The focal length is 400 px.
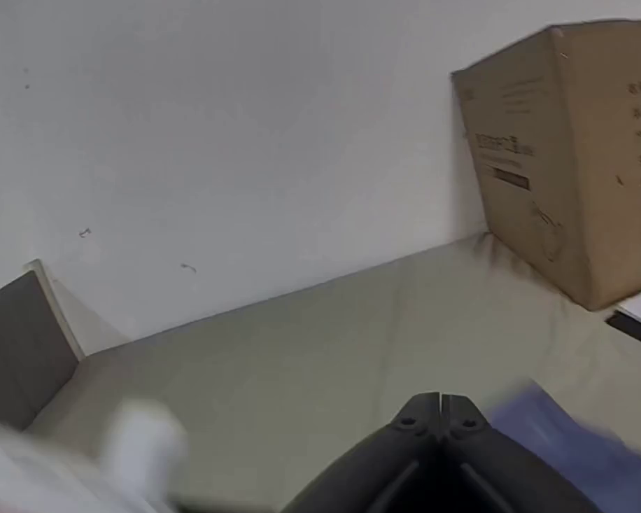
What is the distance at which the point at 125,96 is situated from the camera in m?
1.08

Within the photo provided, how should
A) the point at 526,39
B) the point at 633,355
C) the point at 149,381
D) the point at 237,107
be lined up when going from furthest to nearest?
the point at 237,107, the point at 149,381, the point at 526,39, the point at 633,355

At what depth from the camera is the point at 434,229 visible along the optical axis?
115.3cm

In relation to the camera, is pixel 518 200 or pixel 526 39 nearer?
pixel 526 39

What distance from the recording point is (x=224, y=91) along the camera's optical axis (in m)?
1.07

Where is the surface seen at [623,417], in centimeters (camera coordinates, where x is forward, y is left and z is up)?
(35.3, -34.4, -20.5)

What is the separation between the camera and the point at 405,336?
2.421 feet

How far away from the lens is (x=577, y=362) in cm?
47.7

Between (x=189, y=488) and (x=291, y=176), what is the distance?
0.83 m

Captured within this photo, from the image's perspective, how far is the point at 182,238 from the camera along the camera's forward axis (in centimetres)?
120.1

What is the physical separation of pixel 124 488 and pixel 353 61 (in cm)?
111.2

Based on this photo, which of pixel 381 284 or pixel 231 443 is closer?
pixel 231 443

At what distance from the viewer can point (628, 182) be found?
491 millimetres

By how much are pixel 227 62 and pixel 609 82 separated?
965 mm

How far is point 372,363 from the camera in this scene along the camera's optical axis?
691 millimetres

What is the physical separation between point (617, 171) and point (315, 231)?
833mm

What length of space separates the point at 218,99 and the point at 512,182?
32.47 inches

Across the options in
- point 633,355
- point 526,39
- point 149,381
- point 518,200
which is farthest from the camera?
point 149,381

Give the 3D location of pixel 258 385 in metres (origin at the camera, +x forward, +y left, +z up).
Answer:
(0.759, 0.129, -0.249)

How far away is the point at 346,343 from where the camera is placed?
797 mm

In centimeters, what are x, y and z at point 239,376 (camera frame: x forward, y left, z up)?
(81.7, 17.7, -24.7)

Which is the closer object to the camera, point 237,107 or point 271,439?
point 271,439

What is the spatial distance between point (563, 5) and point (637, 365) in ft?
3.67
